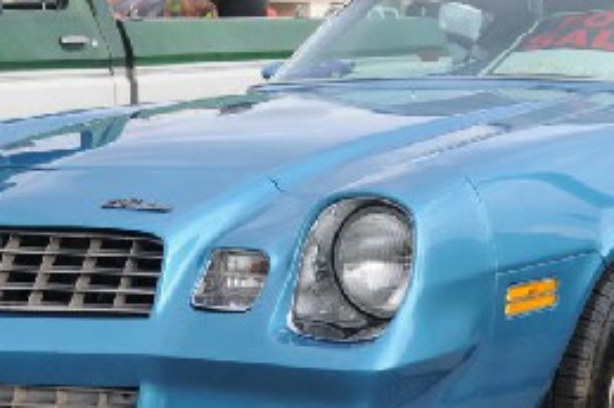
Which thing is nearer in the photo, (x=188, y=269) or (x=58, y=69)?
(x=188, y=269)

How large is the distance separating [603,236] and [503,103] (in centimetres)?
78

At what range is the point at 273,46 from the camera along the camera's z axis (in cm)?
737

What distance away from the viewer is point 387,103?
13.3ft

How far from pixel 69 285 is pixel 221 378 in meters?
0.40

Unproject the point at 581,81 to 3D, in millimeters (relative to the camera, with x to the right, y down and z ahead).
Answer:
(770, -342, 4229)

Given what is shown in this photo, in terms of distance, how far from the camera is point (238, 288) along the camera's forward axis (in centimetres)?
292

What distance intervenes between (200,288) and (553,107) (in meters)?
1.29

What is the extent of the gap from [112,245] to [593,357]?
1.02 metres

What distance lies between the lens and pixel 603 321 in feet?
10.4

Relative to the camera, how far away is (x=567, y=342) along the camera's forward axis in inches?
124

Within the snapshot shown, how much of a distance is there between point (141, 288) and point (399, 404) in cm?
56

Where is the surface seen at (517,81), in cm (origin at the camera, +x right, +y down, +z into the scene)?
(60, -35, 428)

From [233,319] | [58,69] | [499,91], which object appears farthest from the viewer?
[58,69]

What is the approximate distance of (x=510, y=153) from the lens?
324 cm

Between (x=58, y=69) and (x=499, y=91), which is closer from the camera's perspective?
(x=499, y=91)

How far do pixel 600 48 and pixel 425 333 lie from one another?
180 cm

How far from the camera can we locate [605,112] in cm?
377

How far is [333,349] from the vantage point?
2777 mm

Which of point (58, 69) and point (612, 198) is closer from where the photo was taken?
point (612, 198)

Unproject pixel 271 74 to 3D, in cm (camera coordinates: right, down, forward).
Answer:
(-12, -42, 496)

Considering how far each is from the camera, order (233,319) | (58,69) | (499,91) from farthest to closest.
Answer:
(58,69) > (499,91) > (233,319)

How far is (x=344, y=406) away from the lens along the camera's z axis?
276cm
